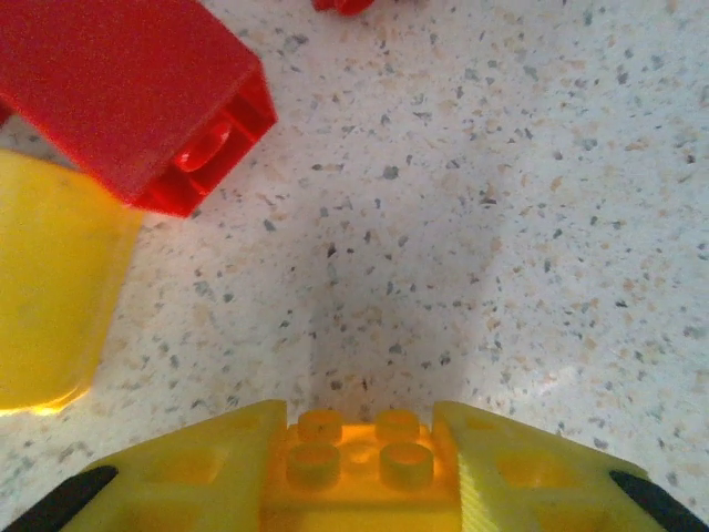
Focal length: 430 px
The depth of the yellow-orange lego seen at 360,477 is 7.4 centimetres.
Between the point at 281,238 and the red lego seen at 133,100, the one more in the foreground is the red lego seen at 133,100.
The distance from the camera to the point at 100,438 is 9.8 centimetres.
The yellow-orange lego seen at 360,477 and the point at 50,483 are 7.6 centimetres apart.
The point at 281,238 and the red lego seen at 133,100 are 4.3 centimetres apart.
The distance separating the point at 100,438 and the point at 516,311 is roughly 10.3 centimetres.
